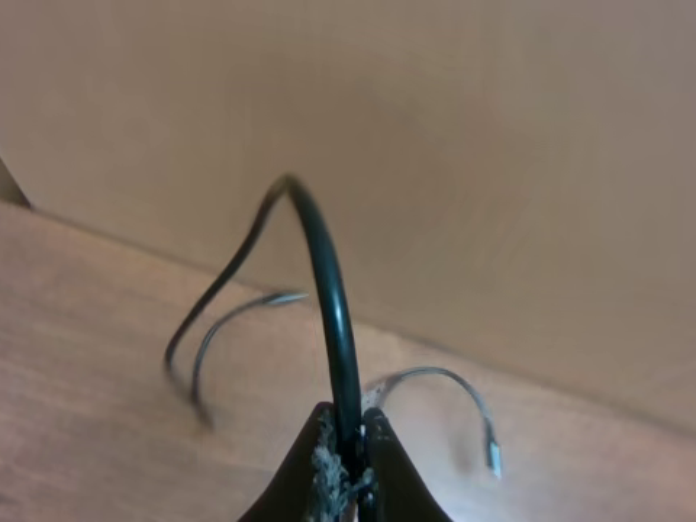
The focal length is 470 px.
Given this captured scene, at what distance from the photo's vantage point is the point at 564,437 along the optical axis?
48.8 cm

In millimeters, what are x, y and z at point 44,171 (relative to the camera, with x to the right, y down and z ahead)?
(-297, -87, 463)

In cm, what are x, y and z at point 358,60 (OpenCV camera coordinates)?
(0.6, -11.5, 26.8)

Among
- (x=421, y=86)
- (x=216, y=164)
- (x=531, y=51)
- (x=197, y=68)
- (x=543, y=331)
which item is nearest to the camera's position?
(x=531, y=51)

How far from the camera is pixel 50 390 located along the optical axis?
17.35 inches

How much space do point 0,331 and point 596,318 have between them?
55.8cm

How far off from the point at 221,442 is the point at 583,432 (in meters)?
0.373

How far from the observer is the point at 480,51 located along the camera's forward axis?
0.244 metres

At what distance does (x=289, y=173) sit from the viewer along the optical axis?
354mm

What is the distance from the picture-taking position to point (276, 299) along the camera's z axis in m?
0.520

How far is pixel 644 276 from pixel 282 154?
283 mm

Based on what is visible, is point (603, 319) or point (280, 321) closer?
point (603, 319)

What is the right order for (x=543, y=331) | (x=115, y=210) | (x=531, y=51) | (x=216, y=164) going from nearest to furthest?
1. (x=531, y=51)
2. (x=216, y=164)
3. (x=543, y=331)
4. (x=115, y=210)

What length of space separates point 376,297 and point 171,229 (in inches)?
8.58

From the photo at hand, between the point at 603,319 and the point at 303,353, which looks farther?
the point at 303,353

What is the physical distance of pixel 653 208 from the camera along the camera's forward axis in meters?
0.292

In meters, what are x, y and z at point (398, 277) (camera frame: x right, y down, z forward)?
(0.046, 0.015, 0.435)

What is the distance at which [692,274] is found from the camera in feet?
1.073

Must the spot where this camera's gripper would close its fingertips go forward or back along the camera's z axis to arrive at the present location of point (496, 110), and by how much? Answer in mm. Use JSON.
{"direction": "forward", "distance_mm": 174}

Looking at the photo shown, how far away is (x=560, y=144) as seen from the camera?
0.275 meters

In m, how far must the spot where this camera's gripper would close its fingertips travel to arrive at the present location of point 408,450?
0.398

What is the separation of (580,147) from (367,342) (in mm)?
307

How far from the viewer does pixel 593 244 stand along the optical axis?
0.331 meters

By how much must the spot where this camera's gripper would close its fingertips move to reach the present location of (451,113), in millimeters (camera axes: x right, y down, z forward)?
(61, -121, 184)

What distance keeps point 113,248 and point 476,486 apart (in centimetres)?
45.5

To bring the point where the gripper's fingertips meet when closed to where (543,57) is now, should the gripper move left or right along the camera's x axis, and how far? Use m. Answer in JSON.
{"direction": "right", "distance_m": 0.099}

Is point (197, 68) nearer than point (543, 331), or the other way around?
point (197, 68)
